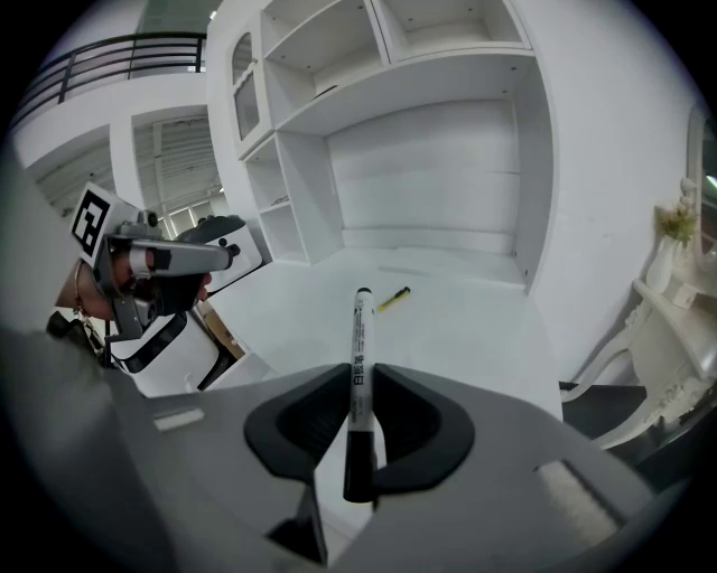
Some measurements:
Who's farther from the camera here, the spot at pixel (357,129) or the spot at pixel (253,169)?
the spot at pixel (253,169)
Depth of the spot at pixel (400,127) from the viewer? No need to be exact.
44 cm
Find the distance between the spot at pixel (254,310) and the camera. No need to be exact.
43 cm
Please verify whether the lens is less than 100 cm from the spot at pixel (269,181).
yep
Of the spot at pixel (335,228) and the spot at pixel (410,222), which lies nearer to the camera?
the spot at pixel (410,222)
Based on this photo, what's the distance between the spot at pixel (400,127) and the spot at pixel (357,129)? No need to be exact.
17 cm
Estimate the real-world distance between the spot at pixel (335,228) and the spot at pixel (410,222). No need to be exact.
33 cm
